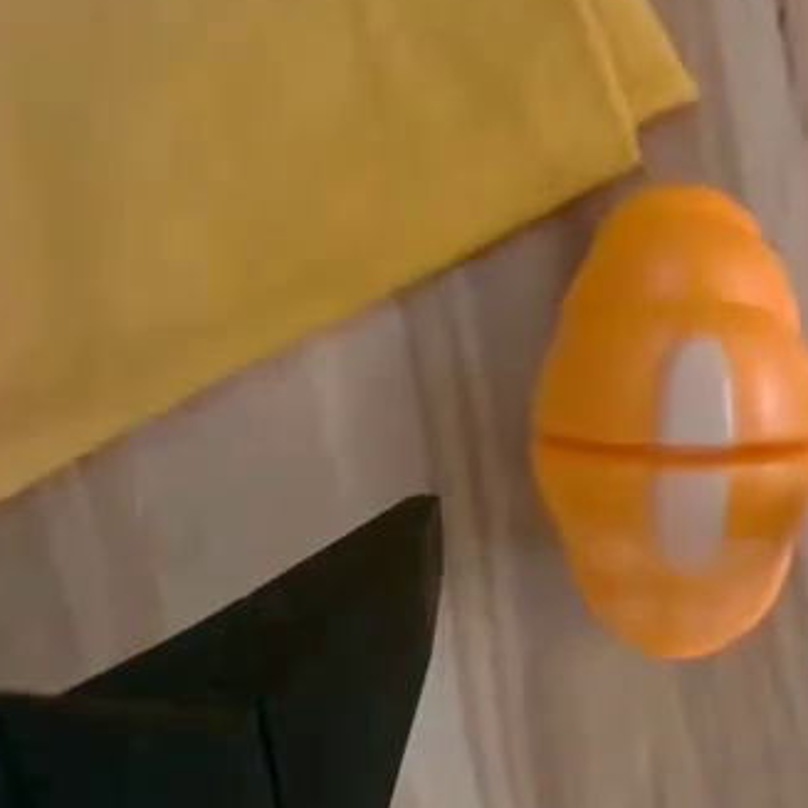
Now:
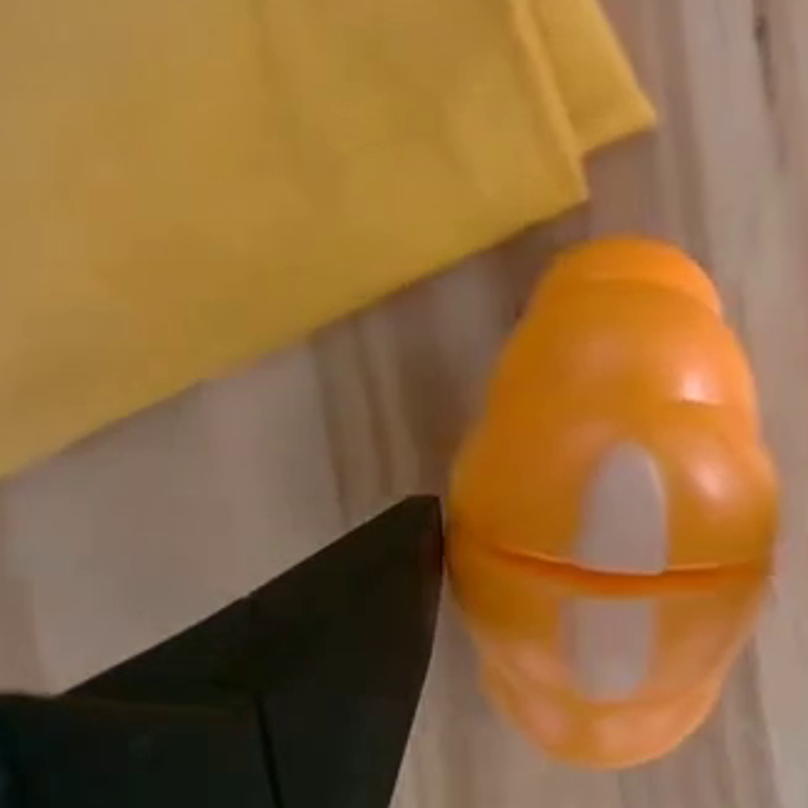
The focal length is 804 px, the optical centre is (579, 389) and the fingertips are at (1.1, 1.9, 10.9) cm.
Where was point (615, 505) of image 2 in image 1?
[687, 389]
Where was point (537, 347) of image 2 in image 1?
[607, 267]
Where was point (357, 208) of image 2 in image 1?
[444, 176]
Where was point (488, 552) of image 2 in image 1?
[572, 450]
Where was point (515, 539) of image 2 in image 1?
[597, 432]
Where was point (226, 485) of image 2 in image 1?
[325, 441]
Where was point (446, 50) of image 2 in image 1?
[517, 33]
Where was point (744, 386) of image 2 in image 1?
[790, 303]
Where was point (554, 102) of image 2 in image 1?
[609, 72]
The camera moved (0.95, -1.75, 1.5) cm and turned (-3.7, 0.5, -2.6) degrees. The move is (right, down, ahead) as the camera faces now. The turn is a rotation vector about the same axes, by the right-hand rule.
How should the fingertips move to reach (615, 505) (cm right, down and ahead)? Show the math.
Same point in image 1: (687, 389)
Lens distortion: small
Without the rotation = (687, 389) rotated by (3.7, -0.5, 2.6) degrees = (681, 342)
Parallax in y = 342 - 505 = -163 px
Pixels from centre = 342 - 389 = -47 px
Depth = (focal length × move down - pixels from centre × move ahead) / parallax = (804 × (-1.75) - (-47) × 1.5) / (-163) = (-1407 - (-70.5)) / (-163) = -1336.5 / (-163) = 8.2 cm
Right of the camera = (x - centre x) × depth / focal length = (615 - 579) × 8.2 / 804 = 0.4 cm
Down from the camera = (y - centre y) × depth / focal length = (505 - 389) × 8.2 / 804 = 1.2 cm
From the fingertips = (right, down, depth) - fingertips = (0.4, 1.2, 8.2) - (1.1, 1.9, 10.9) = (-0.7, -0.7, -2.7) cm
Is that point where the fingertips would close? maybe
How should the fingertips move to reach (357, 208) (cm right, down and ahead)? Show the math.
Same point in image 1: (444, 176)
Lens distortion: small
Without the rotation = (444, 176) rotated by (3.7, -0.5, 2.6) degrees = (445, 113)
Parallax in y = 113 - 208 = -95 px
Pixels from centre = 113 - 389 = -276 px
Depth = (focal length × move down - pixels from centre × move ahead) / parallax = (804 × (-1.75) - (-276) × 1.5) / (-95) = (-1407 - (-414)) / (-95) = -993 / (-95) = 10.5 cm
Right of the camera = (x - centre x) × depth / focal length = (357 - 579) × 10.5 / 804 = -2.9 cm
Down from the camera = (y - centre y) × depth / focal length = (208 - 389) × 10.5 / 804 = -2.4 cm
From the fingertips = (right, down, depth) - fingertips = (-2.9, -2.4, 10.5) - (1.1, 1.9, 10.9) = (-4.0, -4.3, -0.4) cm
Is that point where the fingertips would close? no
